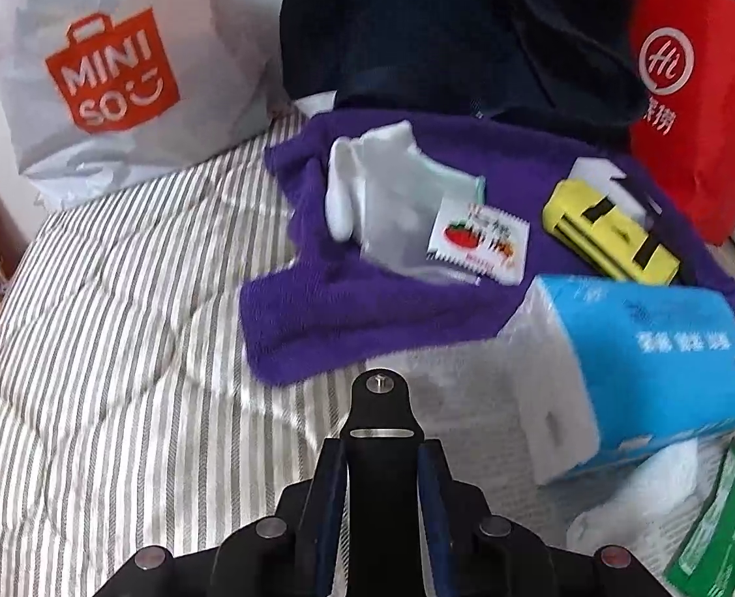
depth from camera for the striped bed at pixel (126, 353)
196 millimetres.

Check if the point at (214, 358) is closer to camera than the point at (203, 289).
Yep.

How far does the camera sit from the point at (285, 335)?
184 millimetres.

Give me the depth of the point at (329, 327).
186 millimetres.

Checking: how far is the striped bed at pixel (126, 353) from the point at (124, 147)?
178 millimetres.

